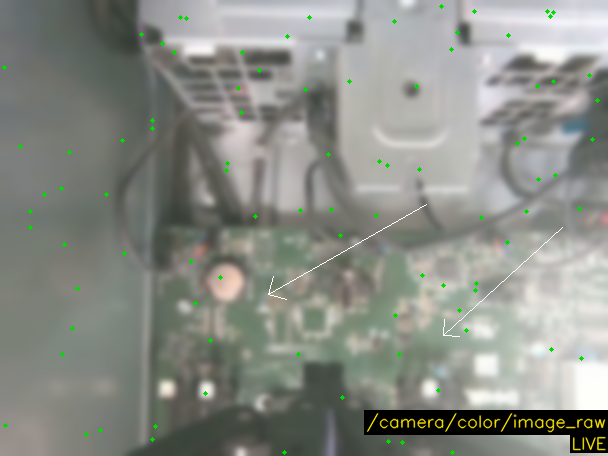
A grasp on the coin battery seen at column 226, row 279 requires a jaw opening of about 2.2 cm.
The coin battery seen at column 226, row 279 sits 20.4 cm from the camera.
